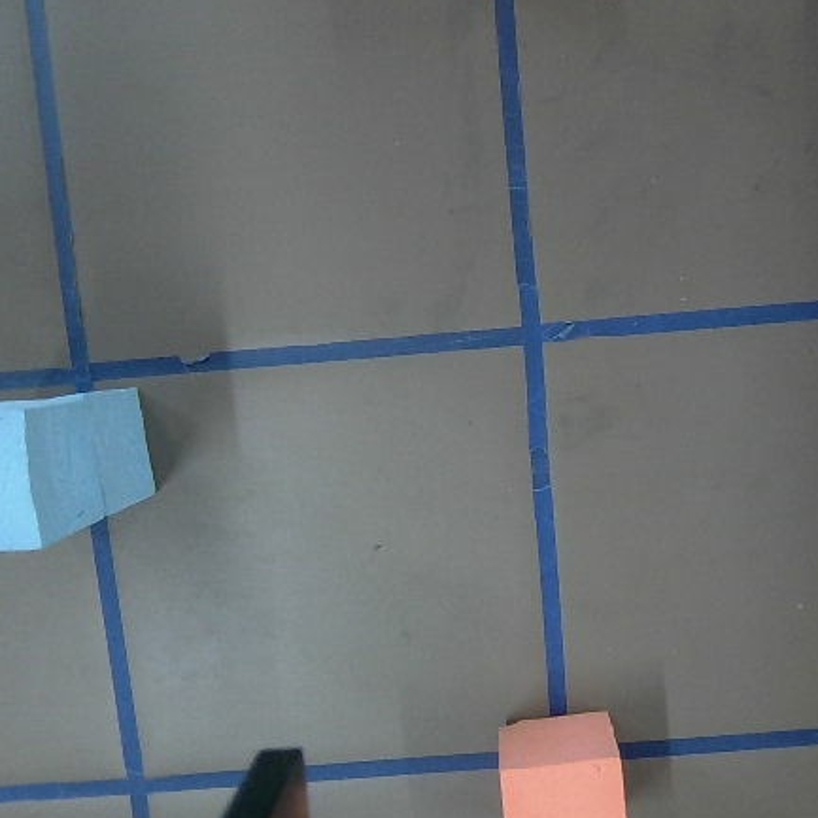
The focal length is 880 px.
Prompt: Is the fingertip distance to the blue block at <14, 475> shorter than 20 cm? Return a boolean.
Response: False

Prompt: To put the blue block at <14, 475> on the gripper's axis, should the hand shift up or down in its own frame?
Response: Up

